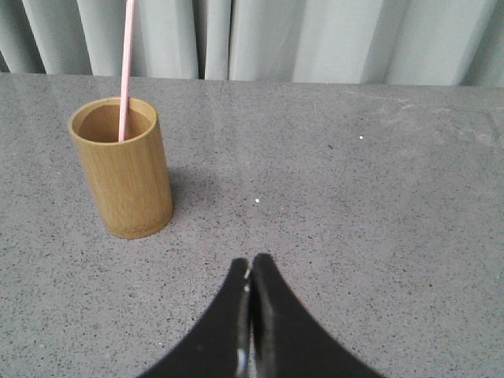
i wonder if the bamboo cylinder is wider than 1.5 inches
Yes.
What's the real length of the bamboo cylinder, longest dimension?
5.8 inches.
